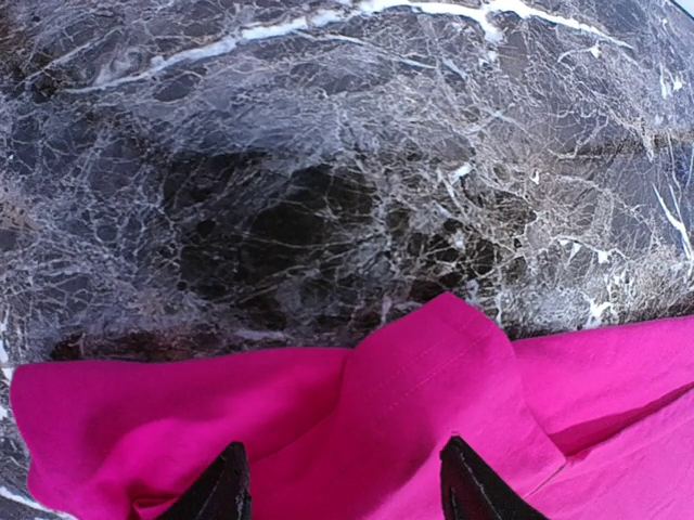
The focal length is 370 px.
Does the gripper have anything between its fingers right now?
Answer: The fingers are apart and over the bright pink fabric, but they don't appear to be gripping it, and I can't tell whether they touch it.
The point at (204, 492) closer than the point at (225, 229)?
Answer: Yes.
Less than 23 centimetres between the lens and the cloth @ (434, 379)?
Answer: Yes.
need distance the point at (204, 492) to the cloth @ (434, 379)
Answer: 7.5 centimetres.
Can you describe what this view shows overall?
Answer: A bright pink piece of fabric lies folded and rumpled on a dark, marble-patterned surface with white veins. The tips of two black gripper fingers reach in from the bottom edge.
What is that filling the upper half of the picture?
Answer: It is a dark, marble-patterned surface with pale veins running through it.
